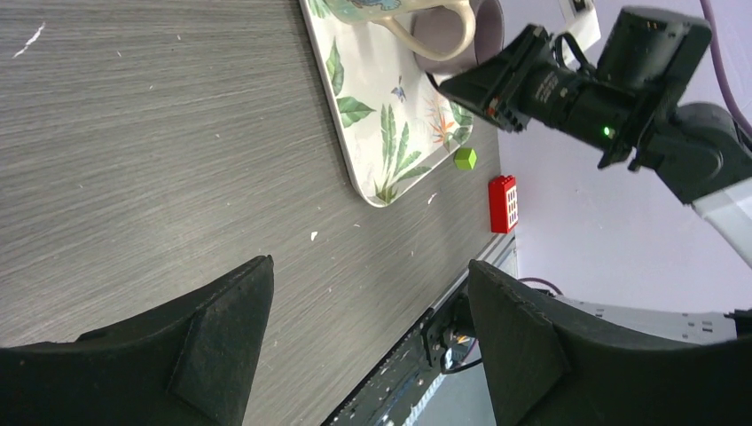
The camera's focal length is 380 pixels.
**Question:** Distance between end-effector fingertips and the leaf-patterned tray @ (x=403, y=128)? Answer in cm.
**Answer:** 35.4 centimeters away.

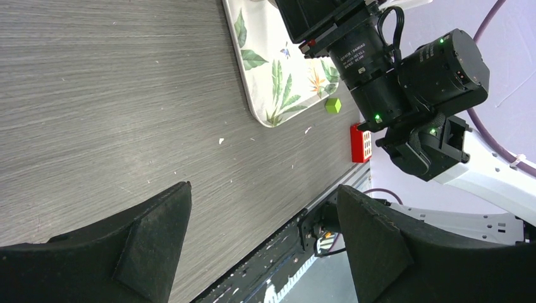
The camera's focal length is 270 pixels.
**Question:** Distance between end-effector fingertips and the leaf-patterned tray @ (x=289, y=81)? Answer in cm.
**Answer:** 37.7 centimeters away.

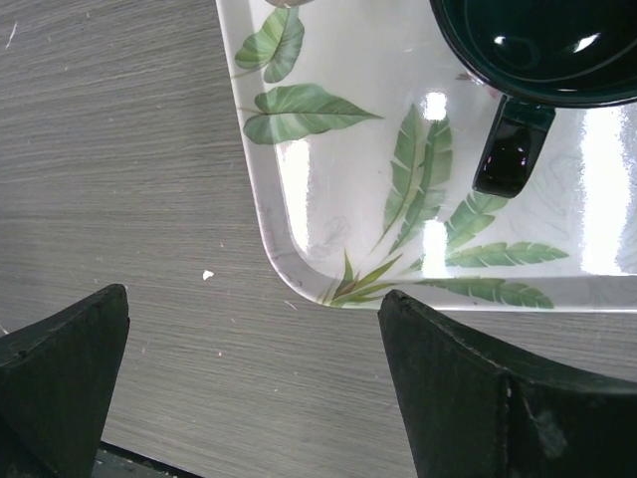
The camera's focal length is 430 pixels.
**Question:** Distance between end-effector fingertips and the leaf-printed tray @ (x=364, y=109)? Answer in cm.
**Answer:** 12.9 centimeters away.

